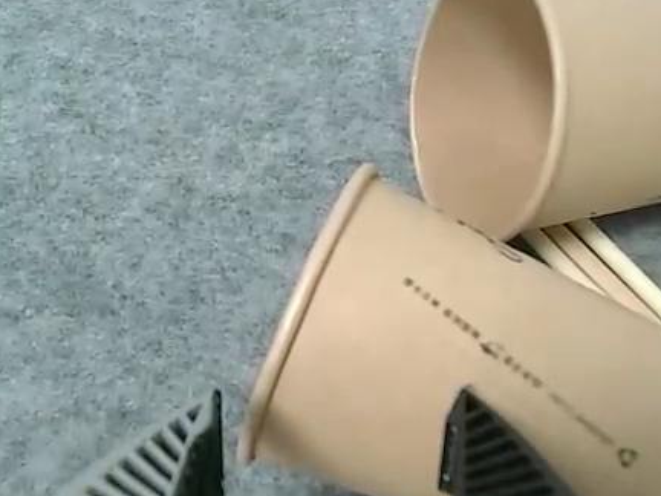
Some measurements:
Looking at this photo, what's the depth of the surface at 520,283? It's 134 mm away.
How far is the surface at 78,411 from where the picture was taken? Approximately 178 mm.
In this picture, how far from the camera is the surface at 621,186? 179 mm or so.
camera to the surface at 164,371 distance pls Estimated at 186 mm.
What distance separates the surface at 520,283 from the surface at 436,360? 23 mm
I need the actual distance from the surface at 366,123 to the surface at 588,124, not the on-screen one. Straight line: 92 mm.
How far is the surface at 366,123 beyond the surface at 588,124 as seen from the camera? About 78 mm further away.
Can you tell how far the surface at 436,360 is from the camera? Roughly 125 mm from the viewpoint.
